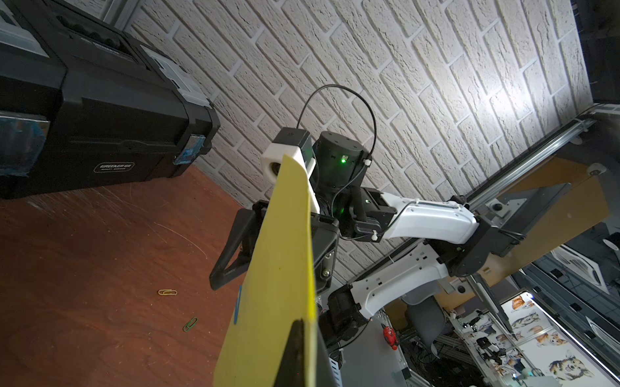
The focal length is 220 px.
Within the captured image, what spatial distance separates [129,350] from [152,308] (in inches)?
2.14

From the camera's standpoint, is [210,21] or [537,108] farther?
[537,108]

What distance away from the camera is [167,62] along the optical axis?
444mm

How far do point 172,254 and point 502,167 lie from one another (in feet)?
3.08

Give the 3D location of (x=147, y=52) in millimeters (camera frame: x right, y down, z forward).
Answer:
(-298, -242, 408)

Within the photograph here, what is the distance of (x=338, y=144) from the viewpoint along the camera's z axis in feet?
0.94

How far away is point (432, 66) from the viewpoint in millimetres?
586

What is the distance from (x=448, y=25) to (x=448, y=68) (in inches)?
3.51

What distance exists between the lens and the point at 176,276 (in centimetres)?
36.6

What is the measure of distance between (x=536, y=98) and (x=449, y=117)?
24.1 cm

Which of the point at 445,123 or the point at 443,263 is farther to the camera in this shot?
the point at 445,123

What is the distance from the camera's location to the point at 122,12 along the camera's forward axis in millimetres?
493

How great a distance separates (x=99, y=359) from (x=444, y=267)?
0.53 metres

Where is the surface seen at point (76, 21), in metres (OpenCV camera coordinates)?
(-0.316, -0.218, 0.301)

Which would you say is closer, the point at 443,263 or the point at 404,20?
the point at 443,263

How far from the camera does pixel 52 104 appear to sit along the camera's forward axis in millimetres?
222

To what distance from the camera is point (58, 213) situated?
0.29 metres

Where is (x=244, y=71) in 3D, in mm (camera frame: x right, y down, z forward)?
(-169, -291, 573)

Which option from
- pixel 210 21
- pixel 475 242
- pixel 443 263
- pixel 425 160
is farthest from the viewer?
pixel 425 160

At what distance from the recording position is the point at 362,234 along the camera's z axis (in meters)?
0.33

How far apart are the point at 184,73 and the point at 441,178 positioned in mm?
752

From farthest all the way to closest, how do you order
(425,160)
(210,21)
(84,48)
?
(425,160), (210,21), (84,48)

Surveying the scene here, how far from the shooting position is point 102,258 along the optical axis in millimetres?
300
